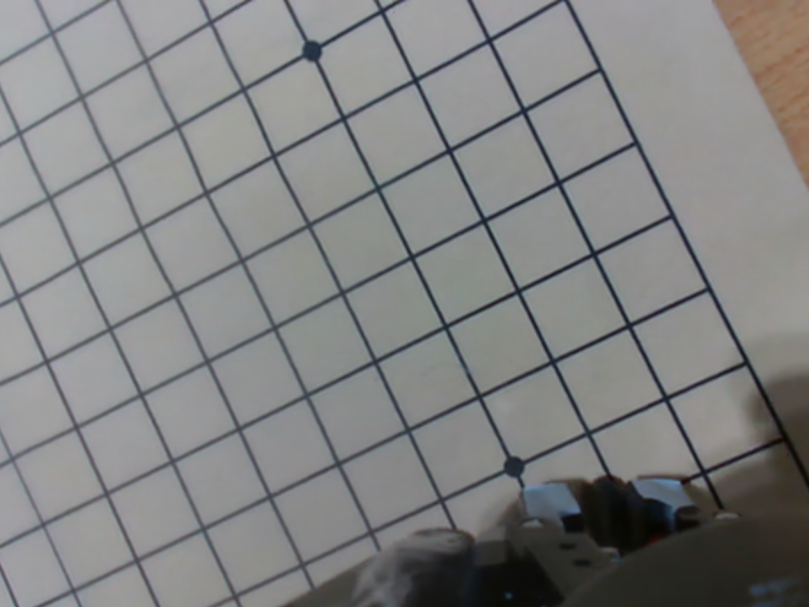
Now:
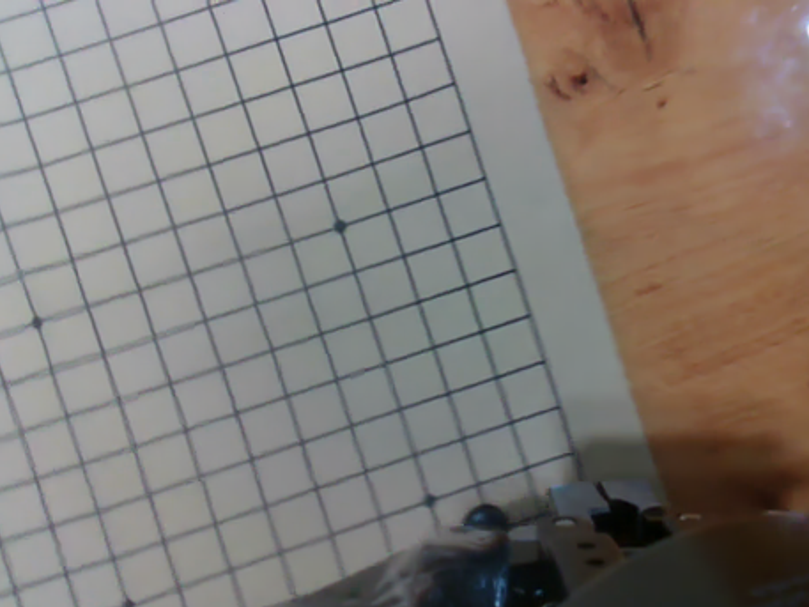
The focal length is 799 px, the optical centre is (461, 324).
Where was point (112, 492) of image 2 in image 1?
[57, 493]
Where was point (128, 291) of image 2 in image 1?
[35, 202]
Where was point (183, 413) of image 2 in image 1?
[133, 369]
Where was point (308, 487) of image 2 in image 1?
[324, 461]
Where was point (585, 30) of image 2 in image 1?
out of view
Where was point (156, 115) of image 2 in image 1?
out of view
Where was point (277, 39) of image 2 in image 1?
out of view
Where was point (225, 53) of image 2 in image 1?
out of view
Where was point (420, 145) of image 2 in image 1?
out of view
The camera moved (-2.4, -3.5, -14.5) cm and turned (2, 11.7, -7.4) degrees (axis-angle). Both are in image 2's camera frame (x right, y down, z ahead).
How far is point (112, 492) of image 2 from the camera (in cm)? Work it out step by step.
In image 1: (57, 493)
Lens distortion: small
With the camera's turn undone = (57, 493) rotated by (-2, -11.7, 7.4) degrees = (-204, 476)
Parallax in x = -204 - 112 = -316 px
Pixels from centre = -204 - 461 = -665 px
Depth = (focal length * move right - pixels from centre * move ahead) / parallax = (799 * (-2.4) - (-665) * (-14.5)) / (-316) = (-1917.6 - 9642.5) / (-316) = -11560.1 / (-316) = 36.6 cm
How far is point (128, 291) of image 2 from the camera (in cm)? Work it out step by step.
In image 1: (35, 202)
Lens distortion: small
With the camera's turn undone = (35, 202) rotated by (-2, -11.7, 7.4) degrees = (-178, 142)
Parallax in x = -178 - 128 = -306 px
Pixels from centre = -178 - 461 = -639 px
Depth = (focal length * move right - pixels from centre * move ahead) / parallax = (799 * (-2.4) - (-639) * (-14.5)) / (-306) = (-1917.6 - 9265.5) / (-306) = -11183.1 / (-306) = 36.5 cm
